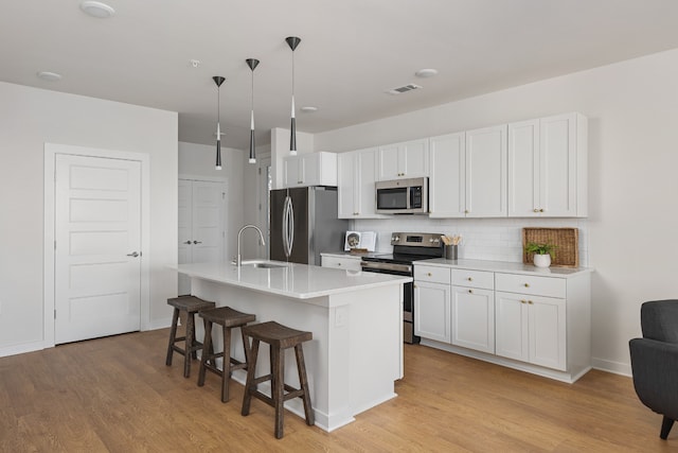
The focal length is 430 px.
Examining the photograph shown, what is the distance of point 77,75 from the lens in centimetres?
393

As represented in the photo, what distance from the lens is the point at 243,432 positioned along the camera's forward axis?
8.46ft

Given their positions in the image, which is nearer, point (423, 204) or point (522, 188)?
point (522, 188)

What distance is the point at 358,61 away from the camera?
357 centimetres

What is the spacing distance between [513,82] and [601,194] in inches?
51.6

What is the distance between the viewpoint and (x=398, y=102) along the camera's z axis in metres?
4.77

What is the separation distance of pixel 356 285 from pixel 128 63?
2734 mm

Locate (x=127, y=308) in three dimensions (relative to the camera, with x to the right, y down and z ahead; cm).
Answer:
(-243, 94, 491)

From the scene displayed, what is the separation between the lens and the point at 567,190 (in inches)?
143

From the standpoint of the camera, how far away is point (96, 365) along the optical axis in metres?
3.81

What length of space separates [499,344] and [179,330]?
3518 mm

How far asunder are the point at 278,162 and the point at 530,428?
462 centimetres

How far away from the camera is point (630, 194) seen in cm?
353

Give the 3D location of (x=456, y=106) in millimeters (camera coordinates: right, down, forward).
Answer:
(1298, -1327, 4734)

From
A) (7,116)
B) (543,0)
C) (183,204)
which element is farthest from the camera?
(183,204)

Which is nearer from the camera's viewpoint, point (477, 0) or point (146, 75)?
point (477, 0)

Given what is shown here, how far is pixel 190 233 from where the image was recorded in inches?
289

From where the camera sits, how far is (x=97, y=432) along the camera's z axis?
2.60m

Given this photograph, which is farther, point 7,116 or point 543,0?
point 7,116

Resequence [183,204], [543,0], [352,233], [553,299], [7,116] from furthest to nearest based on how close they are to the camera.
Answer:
[183,204] → [352,233] → [7,116] → [553,299] → [543,0]

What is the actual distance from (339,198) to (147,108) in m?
2.58

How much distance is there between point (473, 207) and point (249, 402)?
277 cm

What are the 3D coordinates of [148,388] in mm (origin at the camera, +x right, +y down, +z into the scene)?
(-1454, 1240, 3266)
